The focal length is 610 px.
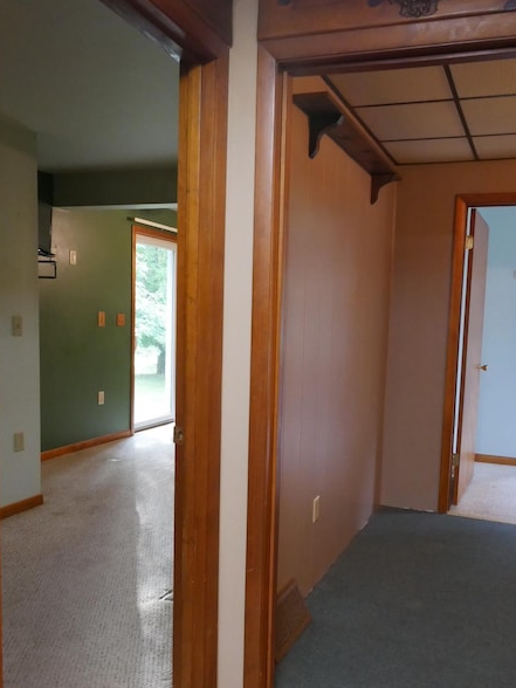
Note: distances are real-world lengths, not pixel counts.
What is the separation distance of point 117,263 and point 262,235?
4.34 metres

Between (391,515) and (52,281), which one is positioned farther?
(52,281)

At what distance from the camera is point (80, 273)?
5467 millimetres

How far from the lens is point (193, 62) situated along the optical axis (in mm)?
1745

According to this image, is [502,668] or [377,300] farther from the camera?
[377,300]

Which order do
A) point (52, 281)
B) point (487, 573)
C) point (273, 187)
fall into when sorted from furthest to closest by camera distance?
point (52, 281) → point (487, 573) → point (273, 187)

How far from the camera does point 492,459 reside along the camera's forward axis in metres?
5.48

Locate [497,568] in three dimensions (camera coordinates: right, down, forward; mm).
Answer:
(1252, 1170, 3030)

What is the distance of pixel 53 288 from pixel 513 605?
420 centimetres

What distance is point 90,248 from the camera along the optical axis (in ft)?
18.2

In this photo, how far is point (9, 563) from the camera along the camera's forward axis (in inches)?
119

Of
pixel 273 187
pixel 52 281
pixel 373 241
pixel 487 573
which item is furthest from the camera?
pixel 52 281

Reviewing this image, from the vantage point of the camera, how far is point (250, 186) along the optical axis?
179cm

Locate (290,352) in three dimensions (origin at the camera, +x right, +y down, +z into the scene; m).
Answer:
(0.13, 0.04, 2.39)

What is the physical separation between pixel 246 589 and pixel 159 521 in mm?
1977

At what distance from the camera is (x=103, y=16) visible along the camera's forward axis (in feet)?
7.68

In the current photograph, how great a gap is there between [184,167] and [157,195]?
3053mm

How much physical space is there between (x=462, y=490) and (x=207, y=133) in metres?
3.46

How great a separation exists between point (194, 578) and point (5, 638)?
101 centimetres

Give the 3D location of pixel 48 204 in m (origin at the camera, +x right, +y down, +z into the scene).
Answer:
(-1.71, -1.14, 5.15)

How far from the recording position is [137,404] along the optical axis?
6585 mm

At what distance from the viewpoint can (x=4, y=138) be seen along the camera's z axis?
3.65m

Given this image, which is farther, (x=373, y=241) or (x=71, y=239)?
(x=71, y=239)
